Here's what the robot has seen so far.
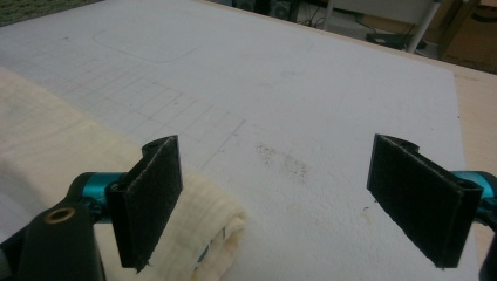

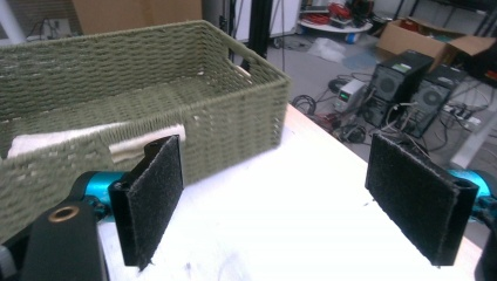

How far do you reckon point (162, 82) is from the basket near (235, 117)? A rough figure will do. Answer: The distance is about 266 mm.
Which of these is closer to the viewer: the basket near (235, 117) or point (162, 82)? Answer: The basket near (235, 117) is nearer the lens.
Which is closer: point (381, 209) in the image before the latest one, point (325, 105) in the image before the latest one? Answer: That's point (381, 209) in the image before the latest one.
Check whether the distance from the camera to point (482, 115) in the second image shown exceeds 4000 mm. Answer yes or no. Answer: no
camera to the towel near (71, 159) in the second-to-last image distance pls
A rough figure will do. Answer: Maybe 176 mm.
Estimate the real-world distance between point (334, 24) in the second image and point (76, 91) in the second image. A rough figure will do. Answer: Estimated: 2627 mm.
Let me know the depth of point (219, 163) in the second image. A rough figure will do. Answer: About 353 mm from the camera.
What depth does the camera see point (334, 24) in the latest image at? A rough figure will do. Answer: It's roughly 2532 mm from the lens.
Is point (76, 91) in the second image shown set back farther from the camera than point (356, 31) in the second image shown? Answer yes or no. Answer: no
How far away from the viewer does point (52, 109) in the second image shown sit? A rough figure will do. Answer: The camera is 428 mm from point (52, 109) in the second image shown.
